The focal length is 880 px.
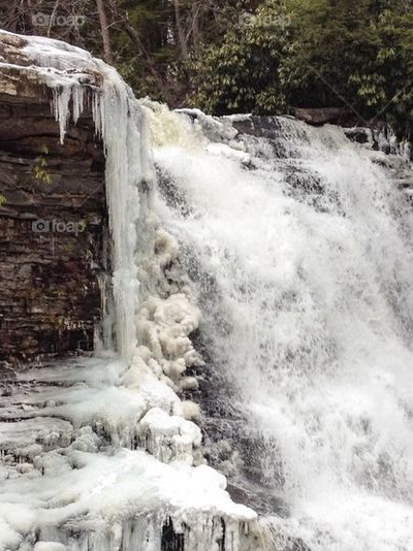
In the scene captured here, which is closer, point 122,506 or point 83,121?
point 122,506

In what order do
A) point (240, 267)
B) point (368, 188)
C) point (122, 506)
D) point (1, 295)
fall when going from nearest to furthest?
1. point (122, 506)
2. point (1, 295)
3. point (240, 267)
4. point (368, 188)

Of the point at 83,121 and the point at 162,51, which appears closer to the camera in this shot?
the point at 83,121

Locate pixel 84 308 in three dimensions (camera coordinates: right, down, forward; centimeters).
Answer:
(-122, 34, 891)

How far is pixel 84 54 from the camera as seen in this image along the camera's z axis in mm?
8764

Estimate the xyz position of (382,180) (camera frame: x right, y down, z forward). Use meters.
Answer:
(2.54, -1.36, 12.82)

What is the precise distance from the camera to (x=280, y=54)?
14780mm

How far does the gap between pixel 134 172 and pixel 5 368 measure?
2.43 m

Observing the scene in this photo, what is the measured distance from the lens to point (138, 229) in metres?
9.49

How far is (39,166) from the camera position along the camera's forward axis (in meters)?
8.64

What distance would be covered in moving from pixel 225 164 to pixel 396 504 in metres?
5.14

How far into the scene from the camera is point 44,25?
19.9m

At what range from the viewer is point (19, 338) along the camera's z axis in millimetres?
8562

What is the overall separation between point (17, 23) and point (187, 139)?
30.7 feet

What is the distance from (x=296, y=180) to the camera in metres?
12.0

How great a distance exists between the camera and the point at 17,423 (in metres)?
7.89

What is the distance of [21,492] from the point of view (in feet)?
23.5

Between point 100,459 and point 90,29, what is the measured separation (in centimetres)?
1556

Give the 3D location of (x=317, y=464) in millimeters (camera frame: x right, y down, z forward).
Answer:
(1092, 1864, 8487)

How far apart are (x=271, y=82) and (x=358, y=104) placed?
5.43 feet

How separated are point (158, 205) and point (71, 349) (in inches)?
90.6

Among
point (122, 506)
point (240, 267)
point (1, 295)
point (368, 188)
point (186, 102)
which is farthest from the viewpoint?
point (186, 102)
